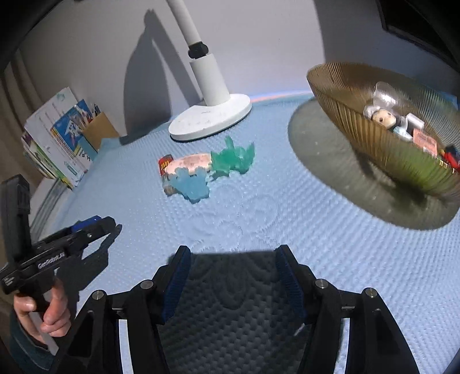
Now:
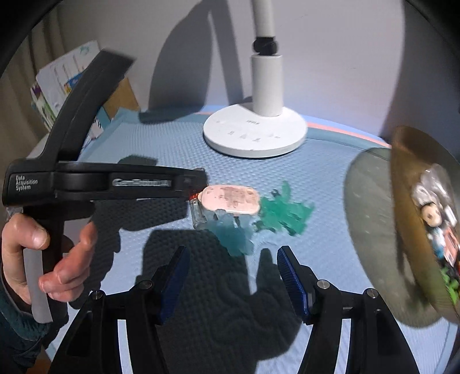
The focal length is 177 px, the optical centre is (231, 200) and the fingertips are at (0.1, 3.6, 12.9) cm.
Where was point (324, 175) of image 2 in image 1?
[269, 128]
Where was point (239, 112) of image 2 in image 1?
[196, 109]
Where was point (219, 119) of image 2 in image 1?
[180, 119]
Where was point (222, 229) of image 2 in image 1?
[182, 183]
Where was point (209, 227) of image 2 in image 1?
[173, 185]
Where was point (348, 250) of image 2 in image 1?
[301, 171]
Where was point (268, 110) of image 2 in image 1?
[216, 99]
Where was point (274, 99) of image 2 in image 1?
[217, 89]
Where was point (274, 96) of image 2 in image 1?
[217, 87]
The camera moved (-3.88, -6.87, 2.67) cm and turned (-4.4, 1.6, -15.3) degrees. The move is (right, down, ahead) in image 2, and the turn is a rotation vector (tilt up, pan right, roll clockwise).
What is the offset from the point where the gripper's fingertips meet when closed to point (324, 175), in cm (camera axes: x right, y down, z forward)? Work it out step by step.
Match in image 1: (269, 128)
Lens distortion: too large to triangulate
Depth by eye ≈ 18.8 cm
Right of the camera ≈ 11.1 cm
Down from the camera ≈ -3.0 cm
From the fingertips = (right, down, depth) - fingertips = (11.1, -3.0, 18.8) - (0.1, 3.6, 12.9) = (11.0, -6.6, 5.9) cm
Would the fingertips close on that exact spot? no
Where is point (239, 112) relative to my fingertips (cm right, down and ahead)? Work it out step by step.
Match in image 1: (196, 109)
Lens distortion: too large to triangulate
Depth by eye ≈ 27.0 cm
Right of the camera ≈ 1.5 cm
Down from the camera ≈ -14.8 cm
From the fingertips = (right, down, depth) - fingertips = (1.5, -14.8, 27.0) - (0.1, 3.6, 12.9) = (1.4, -18.4, 14.1) cm
Would the fingertips close on that exact spot? no
